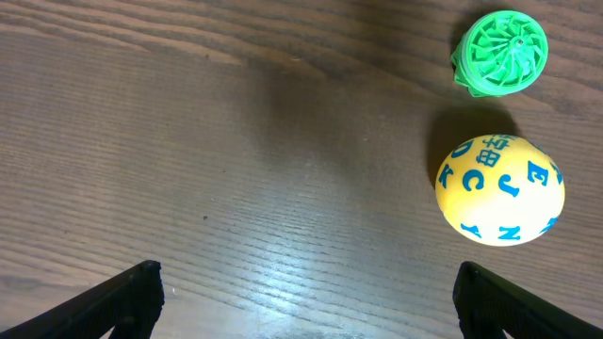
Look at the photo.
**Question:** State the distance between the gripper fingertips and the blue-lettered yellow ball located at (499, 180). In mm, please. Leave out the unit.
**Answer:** 123

